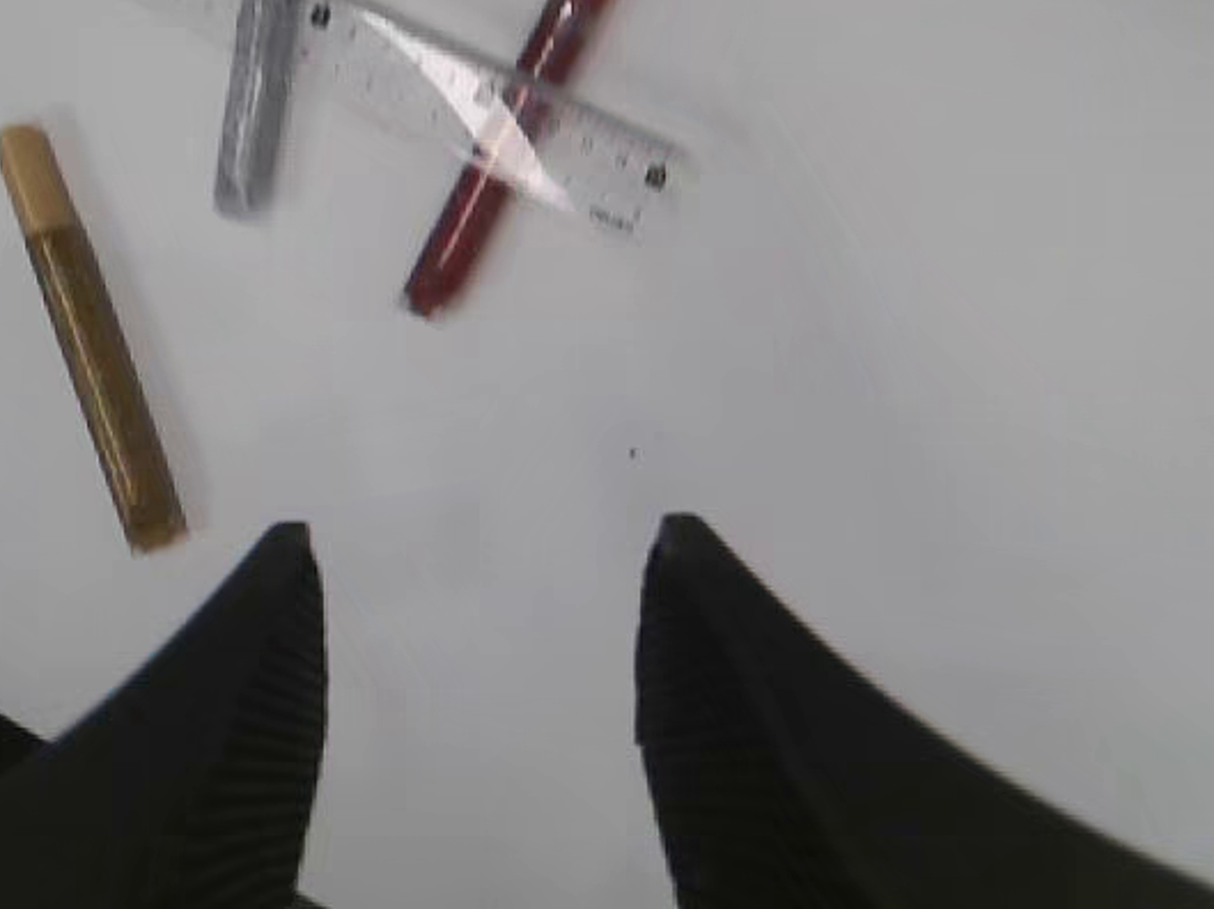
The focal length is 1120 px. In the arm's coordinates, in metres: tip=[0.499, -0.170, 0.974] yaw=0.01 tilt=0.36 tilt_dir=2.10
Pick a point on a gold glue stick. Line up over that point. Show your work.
Gold glue stick: at (92, 336)
Where the gripper would land: (587, 328)
Gap right in the image ≈ -0.139 m
Gap up in the image ≈ -0.003 m
Image right, in the arm's axes = (cos(yaw), sin(yaw)) = (cos(0.01), sin(0.01)) = (1.000, 0.010)
Image up, in the arm's axes = (-sin(yaw), cos(yaw)) = (-0.010, 1.000)
Move = gap right · image right + gap up · image up = -0.139 · (1.000, 0.010) + (-0.003) · (-0.010, 1.000) = (-0.139, -0.004) m
Goal = tip + move = (0.499, -0.170) + (-0.139, -0.004) = (0.360, -0.174) m
Distance to move = √((-0.139)² + (-0.004)²) = 0.139 m
Lined up before the move (within 0.02 m)? 0.139 ≥ 0.02, so no
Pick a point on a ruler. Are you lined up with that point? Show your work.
Ruler: at (400, 81)
Where the gripper would land: (587, 328)
Gap right in the image ≈ -0.050 m
Gap up in the image ≈ 0.067 m
Image right, in the arm's axes = (cos(yaw), sin(yaw)) = (cos(0.01), sin(0.01)) = (1.000, 0.010)
Image up, in the arm's axes = (-sin(yaw), cos(yaw)) = (-0.010, 1.000)
Move = gap right · image right + gap up · image up = -0.050 · (1.000, 0.010) + 0.067 · (-0.010, 1.000) = (-0.051, 0.067) m
Goal = tip + move = (0.499, -0.170) + (-0.051, 0.067) = (0.448, -0.103) m
Distance to move = √((-0.051)² + 0.067²) = 0.084 m
Lined up (within 0.02 m)? 0.084 ≥ 0.02, so no
